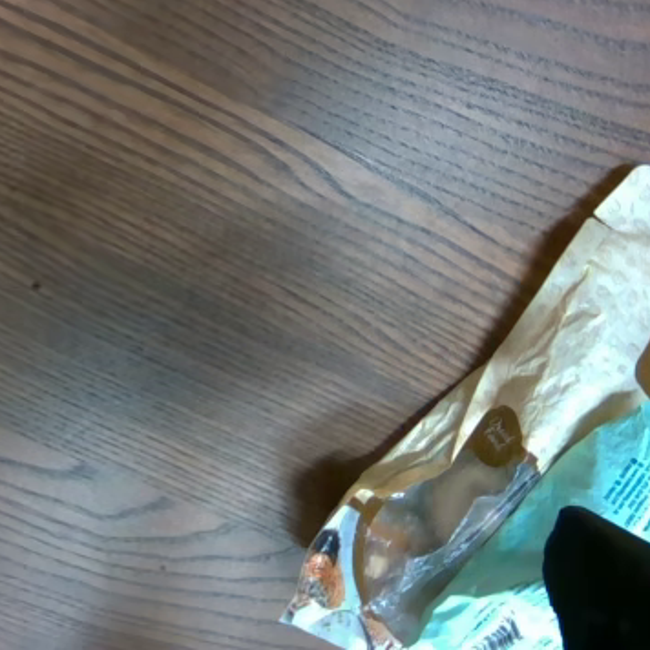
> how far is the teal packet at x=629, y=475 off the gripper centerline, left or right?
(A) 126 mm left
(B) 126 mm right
B
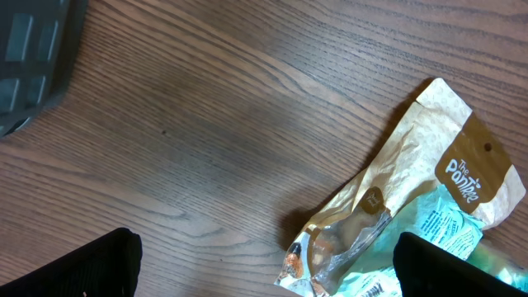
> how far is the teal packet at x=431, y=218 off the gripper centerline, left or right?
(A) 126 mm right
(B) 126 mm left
A
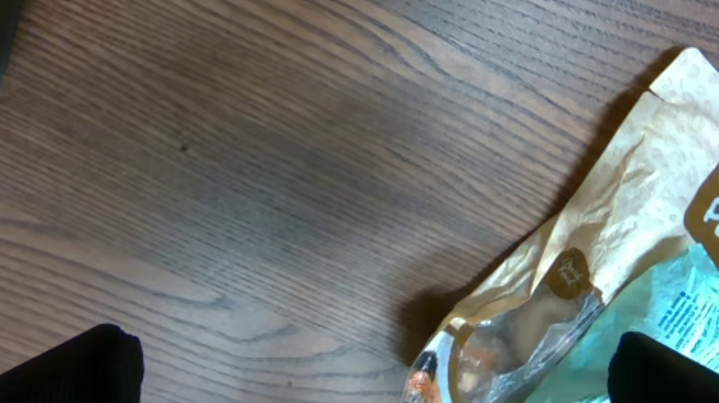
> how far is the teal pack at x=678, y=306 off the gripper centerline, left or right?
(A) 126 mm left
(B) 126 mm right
B
